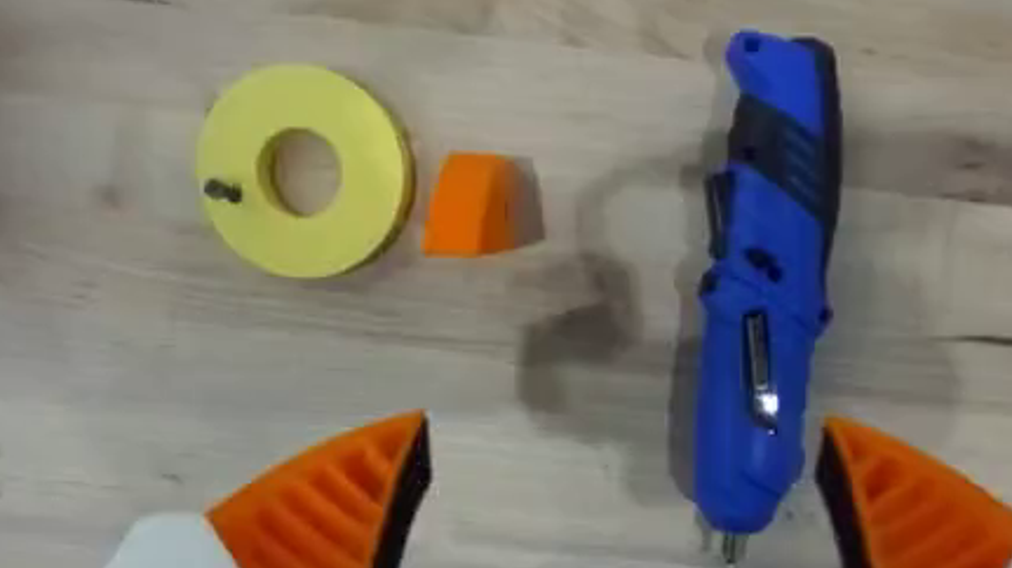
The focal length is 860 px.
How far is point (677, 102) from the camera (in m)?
0.373
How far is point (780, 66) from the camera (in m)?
0.336
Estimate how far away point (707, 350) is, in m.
0.360
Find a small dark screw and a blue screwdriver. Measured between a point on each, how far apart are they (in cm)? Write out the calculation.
Small dark screw: at (221, 188), depth ≈ 36.2 cm
Blue screwdriver: at (764, 306), depth ≈ 34.6 cm
Offset across the image ≈ 23.1 cm
Depth offset = 36.2 − 34.6 = 1.6 cm
Total distance = √(offset across the image² + depth offset²) = √(23.1² + 1.6²) = 23.2 cm
